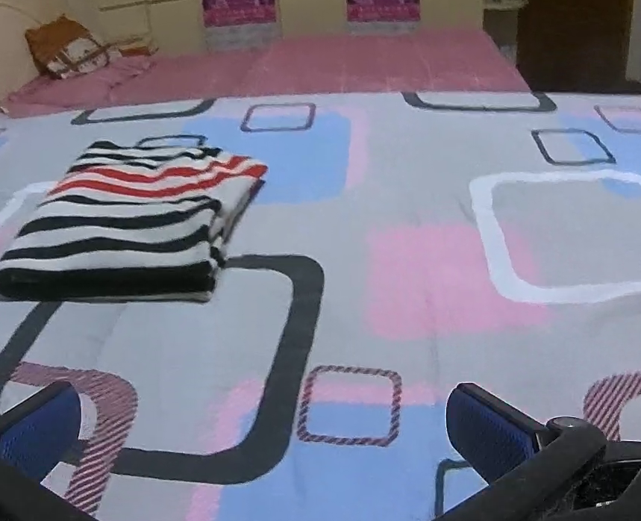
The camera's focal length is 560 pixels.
**Question:** Range to point x=415, y=369 (centimetres)?
**Answer:** 38.8

**Question:** Camera distance of point x=513, y=51 (centimetres)?
**Answer:** 309.6

**Question:** Quick sanity check: point x=523, y=486 more than 5 centimetres out from the camera?
**Answer:** Yes.

**Question:** So which is further, point x=393, y=354 or point x=77, y=459?
**Answer:** point x=393, y=354

**Question:** From the camera's viewpoint, is point x=65, y=258 closer in than point x=77, y=80?
**Answer:** Yes.

